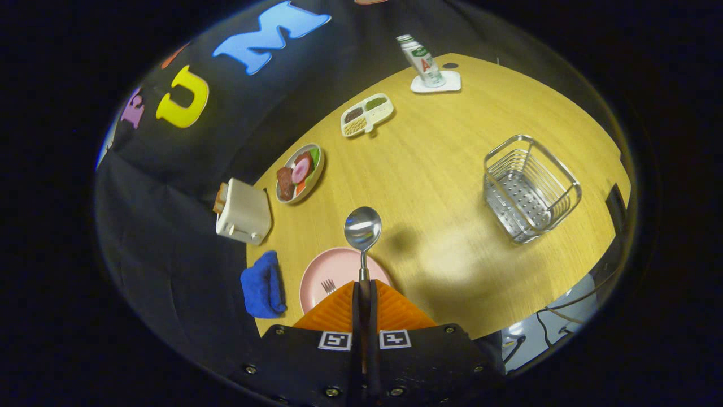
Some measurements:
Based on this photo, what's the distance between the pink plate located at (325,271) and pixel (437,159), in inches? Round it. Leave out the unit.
12
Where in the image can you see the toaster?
(242,214)
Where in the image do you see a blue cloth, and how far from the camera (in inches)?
(262,285), 13 inches
